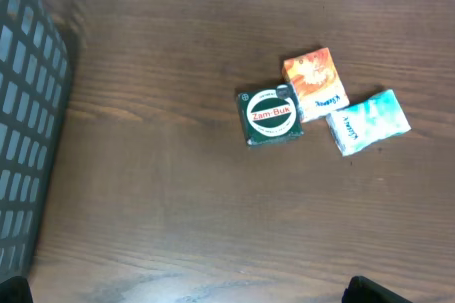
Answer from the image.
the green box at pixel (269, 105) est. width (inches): 3
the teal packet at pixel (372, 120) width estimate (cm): 5
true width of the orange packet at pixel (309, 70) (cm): 5
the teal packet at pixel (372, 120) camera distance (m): 0.35
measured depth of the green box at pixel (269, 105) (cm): 37
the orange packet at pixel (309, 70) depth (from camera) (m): 0.37
